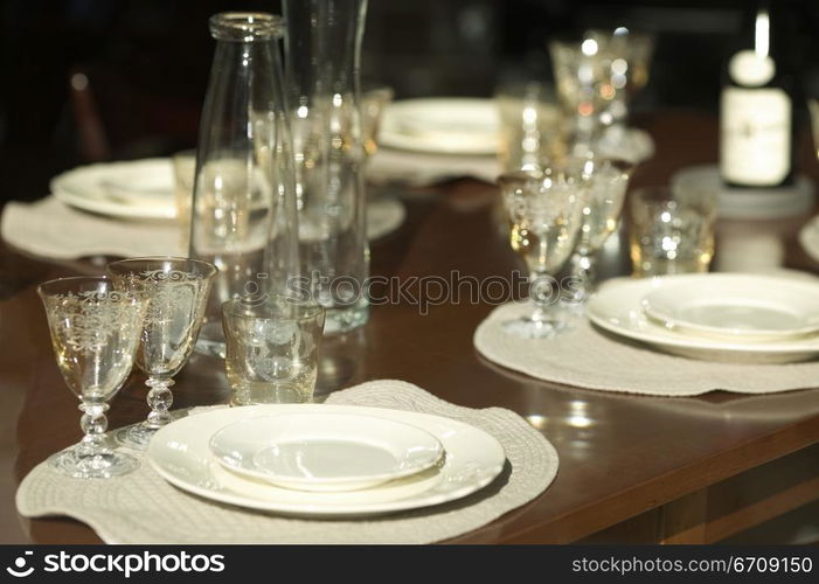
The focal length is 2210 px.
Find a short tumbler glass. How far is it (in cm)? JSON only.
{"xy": [272, 349], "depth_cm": 178.5}
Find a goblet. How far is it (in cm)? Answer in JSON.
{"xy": [94, 363], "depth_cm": 165.3}
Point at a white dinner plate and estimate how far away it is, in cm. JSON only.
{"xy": [379, 499], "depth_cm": 158.3}
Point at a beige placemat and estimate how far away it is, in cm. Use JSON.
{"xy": [236, 525], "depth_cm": 157.3}
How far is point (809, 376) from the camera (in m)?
1.93
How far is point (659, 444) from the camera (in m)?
1.77
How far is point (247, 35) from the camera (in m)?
1.97
